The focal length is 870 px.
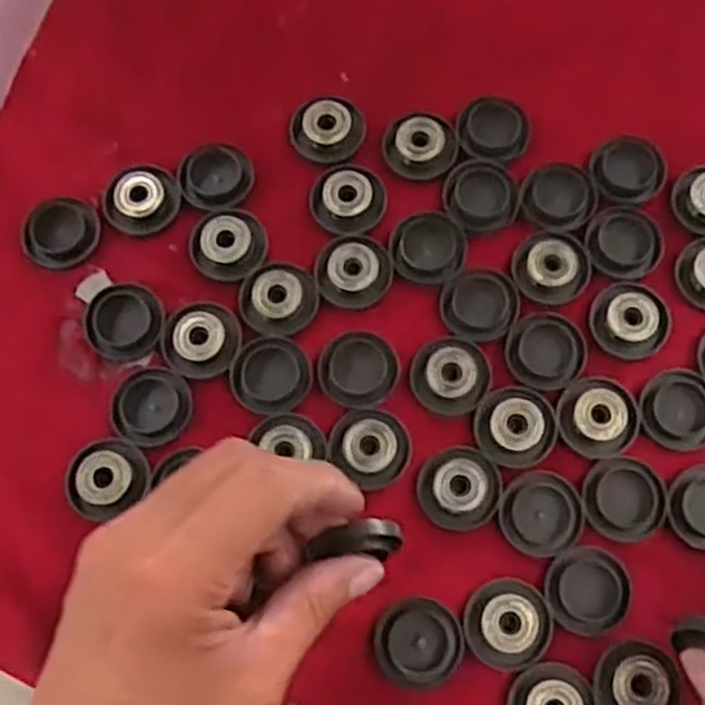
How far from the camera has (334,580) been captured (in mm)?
302

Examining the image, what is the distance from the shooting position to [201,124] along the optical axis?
1.355 ft

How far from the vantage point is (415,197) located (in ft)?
1.28

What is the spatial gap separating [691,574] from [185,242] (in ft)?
0.83

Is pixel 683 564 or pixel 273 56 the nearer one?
pixel 683 564

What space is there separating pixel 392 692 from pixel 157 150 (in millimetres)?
260

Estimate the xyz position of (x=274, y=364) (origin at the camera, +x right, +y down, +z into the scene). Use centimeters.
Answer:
(-3.2, 0.5, 36.8)

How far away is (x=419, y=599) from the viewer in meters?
0.34

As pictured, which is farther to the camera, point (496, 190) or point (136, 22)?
point (136, 22)

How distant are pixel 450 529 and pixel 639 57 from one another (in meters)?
0.23

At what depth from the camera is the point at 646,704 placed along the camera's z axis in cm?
31.3

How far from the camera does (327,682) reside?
33.4 centimetres

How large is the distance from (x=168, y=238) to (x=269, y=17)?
0.12 m

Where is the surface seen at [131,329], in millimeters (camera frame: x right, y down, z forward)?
(-93, -10, 376)

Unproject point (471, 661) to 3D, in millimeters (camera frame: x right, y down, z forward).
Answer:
(46, 119, 330)

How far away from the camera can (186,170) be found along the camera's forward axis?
0.40m

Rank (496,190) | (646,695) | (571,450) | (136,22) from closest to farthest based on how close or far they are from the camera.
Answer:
(646,695) → (571,450) → (496,190) → (136,22)

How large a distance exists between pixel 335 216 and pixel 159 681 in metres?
0.21

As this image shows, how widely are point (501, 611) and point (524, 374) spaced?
0.315ft

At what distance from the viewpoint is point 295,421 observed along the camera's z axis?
0.36 m

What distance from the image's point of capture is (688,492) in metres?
0.34

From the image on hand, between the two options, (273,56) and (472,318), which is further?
(273,56)

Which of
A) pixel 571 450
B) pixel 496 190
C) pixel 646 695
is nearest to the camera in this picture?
pixel 646 695
